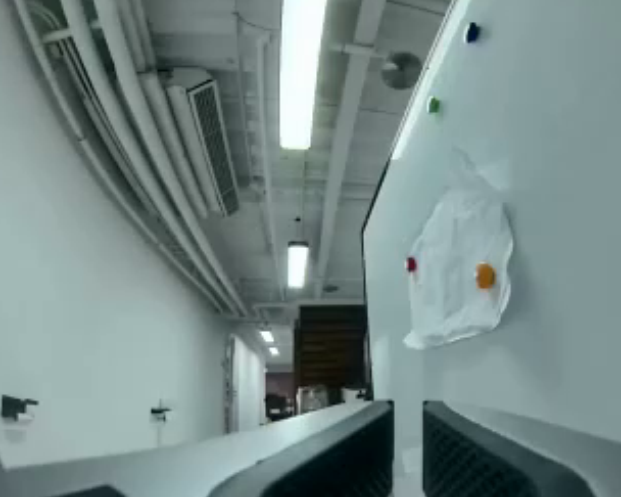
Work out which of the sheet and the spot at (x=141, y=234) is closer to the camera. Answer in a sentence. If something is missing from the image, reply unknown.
Comparing the sheet with the spot at (x=141, y=234), the nearer to the camera is the sheet.
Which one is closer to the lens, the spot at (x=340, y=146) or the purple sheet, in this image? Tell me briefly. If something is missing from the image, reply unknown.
unknown
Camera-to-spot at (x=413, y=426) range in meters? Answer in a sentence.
Looking through the camera, the spot at (x=413, y=426) is about 0.5 metres away.
